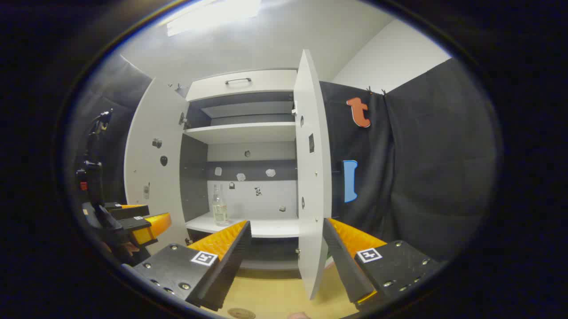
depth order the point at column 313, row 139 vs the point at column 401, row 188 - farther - The point at column 401, row 188.
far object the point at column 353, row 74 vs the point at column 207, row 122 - The point at column 353, row 74.
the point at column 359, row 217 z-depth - 81.1 centimeters.
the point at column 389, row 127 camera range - 88.3 centimeters.
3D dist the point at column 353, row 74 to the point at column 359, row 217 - 206.4 centimeters.
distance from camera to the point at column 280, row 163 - 70.5 centimeters.
